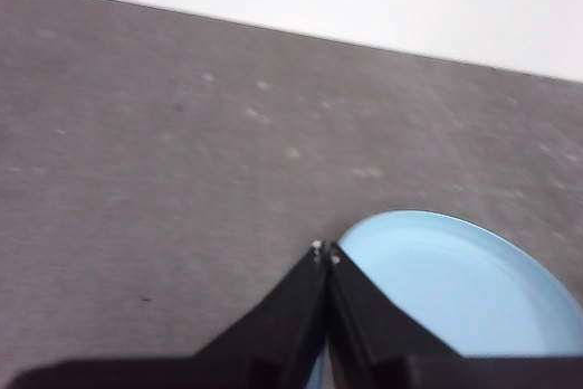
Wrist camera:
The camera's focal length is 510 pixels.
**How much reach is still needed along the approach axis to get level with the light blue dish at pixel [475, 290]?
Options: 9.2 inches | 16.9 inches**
9.2 inches

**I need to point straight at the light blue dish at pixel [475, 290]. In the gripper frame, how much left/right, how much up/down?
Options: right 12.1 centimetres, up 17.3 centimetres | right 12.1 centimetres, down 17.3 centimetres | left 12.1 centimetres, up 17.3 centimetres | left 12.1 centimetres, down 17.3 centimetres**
right 12.1 centimetres, down 17.3 centimetres

